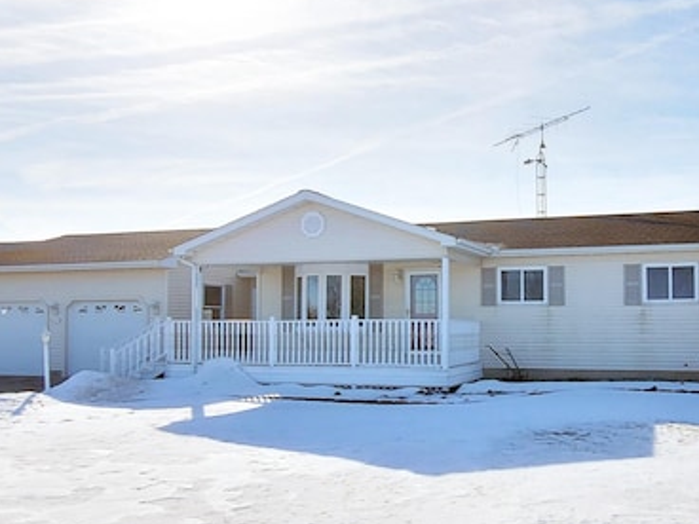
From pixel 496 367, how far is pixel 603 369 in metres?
2.39

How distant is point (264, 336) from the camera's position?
20985 millimetres

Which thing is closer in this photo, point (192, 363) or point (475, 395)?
point (475, 395)

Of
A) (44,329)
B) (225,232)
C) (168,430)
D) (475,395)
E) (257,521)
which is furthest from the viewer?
(44,329)

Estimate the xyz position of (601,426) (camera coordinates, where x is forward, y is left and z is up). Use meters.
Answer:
(13.18, -3.48, -2.27)

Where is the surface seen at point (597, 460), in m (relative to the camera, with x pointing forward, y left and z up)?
(10.49, -2.73, -2.18)

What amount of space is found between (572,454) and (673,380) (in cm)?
987

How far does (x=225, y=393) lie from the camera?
62.3 ft

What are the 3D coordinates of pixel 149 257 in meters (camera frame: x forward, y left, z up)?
(24.21, 5.13, 0.12)

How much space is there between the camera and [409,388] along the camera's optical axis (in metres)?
19.2

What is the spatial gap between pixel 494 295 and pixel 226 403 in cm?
732

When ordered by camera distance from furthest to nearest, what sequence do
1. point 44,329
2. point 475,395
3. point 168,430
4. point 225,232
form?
point 44,329 > point 225,232 > point 475,395 > point 168,430

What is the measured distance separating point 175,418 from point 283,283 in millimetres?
8730

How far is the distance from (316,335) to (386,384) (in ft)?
6.77

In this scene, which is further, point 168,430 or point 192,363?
point 192,363

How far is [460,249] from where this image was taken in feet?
65.8

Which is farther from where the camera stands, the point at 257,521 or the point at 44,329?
the point at 44,329

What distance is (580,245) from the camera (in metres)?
20.7

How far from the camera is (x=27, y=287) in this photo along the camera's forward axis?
25.7 metres

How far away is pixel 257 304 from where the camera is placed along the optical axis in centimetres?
2360

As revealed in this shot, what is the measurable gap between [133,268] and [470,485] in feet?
54.6

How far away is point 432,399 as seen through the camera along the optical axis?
57.3ft

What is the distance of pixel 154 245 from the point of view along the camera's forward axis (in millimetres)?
26412
